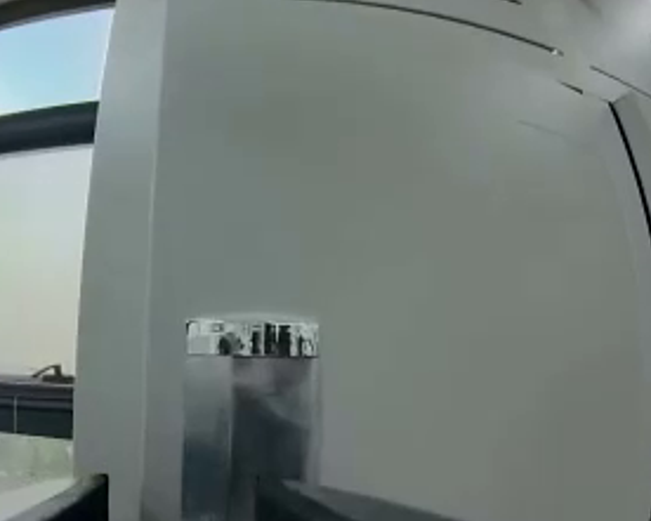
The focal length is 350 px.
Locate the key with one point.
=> Not visible.
